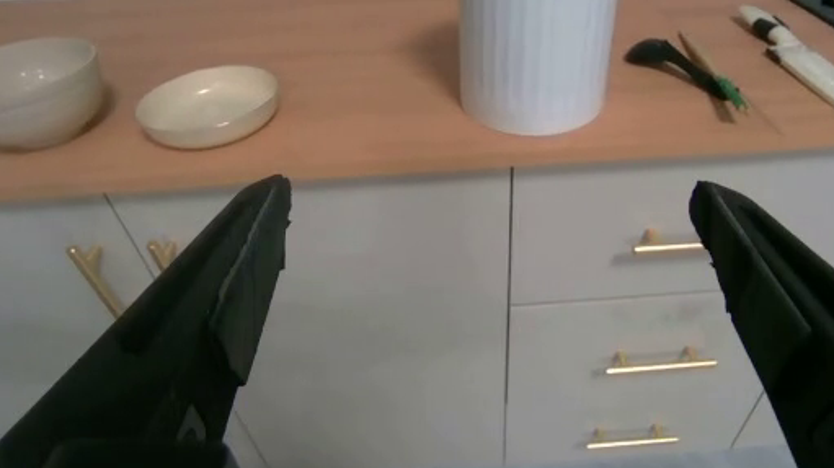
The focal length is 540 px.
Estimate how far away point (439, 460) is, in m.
0.90
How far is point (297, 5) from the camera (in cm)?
79.5
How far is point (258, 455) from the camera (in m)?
0.86
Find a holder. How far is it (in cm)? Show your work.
Location: (539, 17)
Endpoints: (459, 26), (612, 26)
Apparent size = 612 - 459 = 153 px
True size ≈ 12.8 cm
Distance from the camera = focal length × true size / apparent size = 540 × 12.8 / 153 = 45.2 cm
